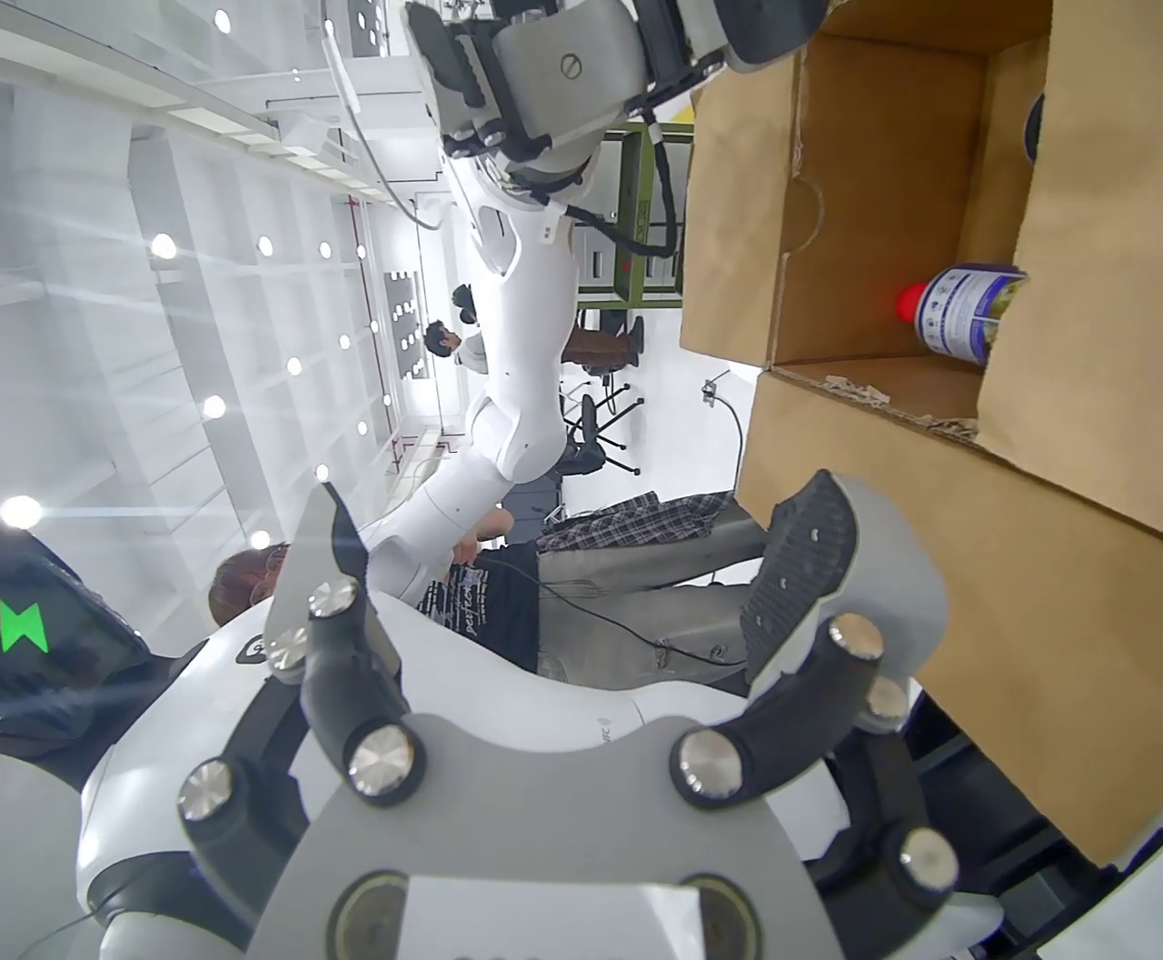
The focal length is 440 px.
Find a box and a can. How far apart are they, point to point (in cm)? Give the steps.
Box: at (863, 226), depth ~ 30.9 cm
Can: at (964, 310), depth ~ 26.1 cm
Difference in the image plane ~ 8.7 cm
Depth difference = 30.9 - 26.1 = 4.8 cm
Distance = sqrt(difference in the image plane**2 + depth difference**2) = sqrt(8.7**2 + 4.8**2) = 9.9 cm
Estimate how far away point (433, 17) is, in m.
0.110
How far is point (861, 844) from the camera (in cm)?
6.2
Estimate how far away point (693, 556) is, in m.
1.008
